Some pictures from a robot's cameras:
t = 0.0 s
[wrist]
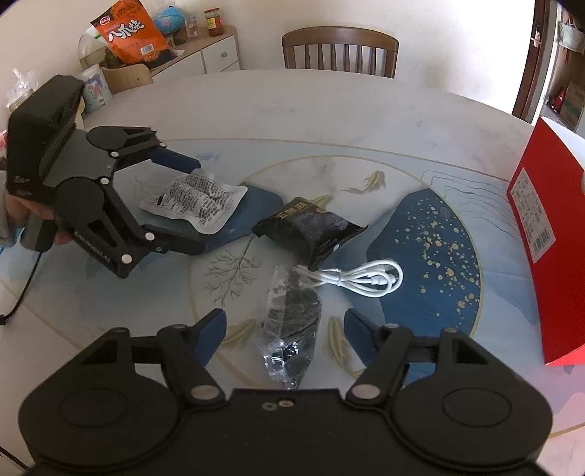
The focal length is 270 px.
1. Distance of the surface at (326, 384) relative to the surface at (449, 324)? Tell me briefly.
Just about 3.9 inches.
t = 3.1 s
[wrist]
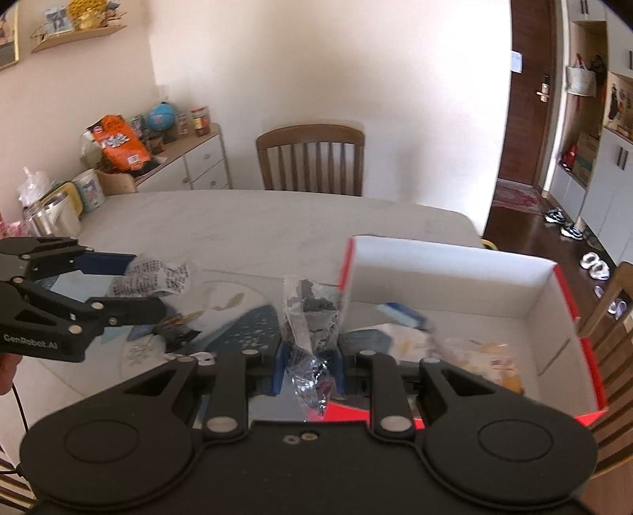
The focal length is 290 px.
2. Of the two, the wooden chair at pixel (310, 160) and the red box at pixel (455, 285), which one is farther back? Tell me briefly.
The wooden chair is further away.
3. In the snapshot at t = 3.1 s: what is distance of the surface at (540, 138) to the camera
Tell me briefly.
Roughly 78.5 inches from the viewpoint.
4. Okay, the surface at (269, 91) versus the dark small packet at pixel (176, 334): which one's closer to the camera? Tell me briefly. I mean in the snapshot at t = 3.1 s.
It looks like the dark small packet at pixel (176, 334) is nearer.
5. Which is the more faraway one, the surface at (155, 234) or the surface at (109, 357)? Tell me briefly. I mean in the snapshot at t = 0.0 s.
The surface at (155, 234), by depth.
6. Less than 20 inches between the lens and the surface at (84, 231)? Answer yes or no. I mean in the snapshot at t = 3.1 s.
no
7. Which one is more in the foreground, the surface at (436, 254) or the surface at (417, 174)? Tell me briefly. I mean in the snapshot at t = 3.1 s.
That would be the surface at (436, 254).
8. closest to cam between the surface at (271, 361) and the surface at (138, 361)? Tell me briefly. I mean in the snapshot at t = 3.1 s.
The surface at (271, 361), I think.
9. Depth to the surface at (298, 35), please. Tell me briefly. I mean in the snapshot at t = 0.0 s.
Approximately 30.9 inches.
